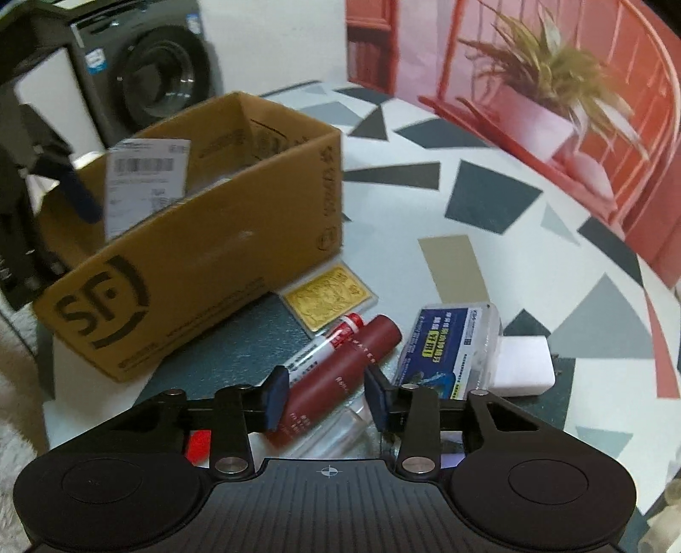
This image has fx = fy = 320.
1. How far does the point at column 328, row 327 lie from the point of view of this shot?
about 22.1 cm
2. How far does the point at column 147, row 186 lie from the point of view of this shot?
about 24.5 cm
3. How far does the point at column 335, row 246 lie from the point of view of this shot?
about 24.6 cm
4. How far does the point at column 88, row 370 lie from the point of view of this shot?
about 20.3 cm
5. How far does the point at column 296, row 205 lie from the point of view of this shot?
about 19.2 cm
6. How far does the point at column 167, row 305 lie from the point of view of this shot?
about 17.5 cm
